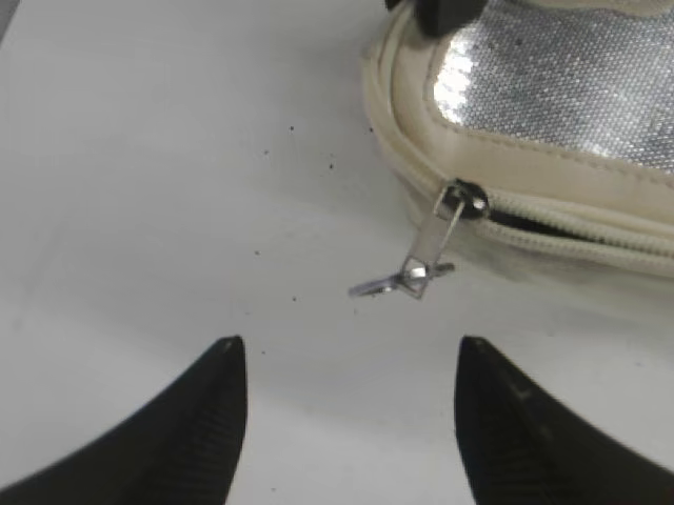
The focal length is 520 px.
(1) Give me the side offset to the zipper @ column 509, row 220, measured from the fingertips.
Solution: Looks like 41 millimeters right.
(2) Give me the side offset to the bag @ column 522, row 123, measured from the fingertips.
Solution: Looks like 45 millimeters right.
(3) What is the vertical displacement of the bag @ column 522, row 123 from the gripper axis in the gripper frame?
Solution: It's 52 millimeters up.
(4) Compute the distance along the gripper's forward axis from the finger tips to the bag @ column 522, row 123.
Solution: 34 millimeters in the pointing direction.
